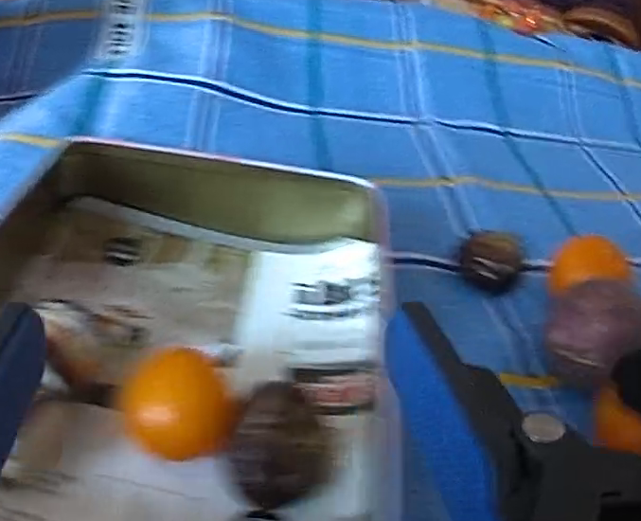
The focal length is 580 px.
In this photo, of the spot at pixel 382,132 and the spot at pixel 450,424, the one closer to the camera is the spot at pixel 450,424.
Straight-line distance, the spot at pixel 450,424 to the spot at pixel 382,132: 0.327m.
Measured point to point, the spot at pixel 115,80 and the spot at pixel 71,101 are 0.037m apart.
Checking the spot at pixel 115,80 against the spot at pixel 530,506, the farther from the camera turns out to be the spot at pixel 115,80.
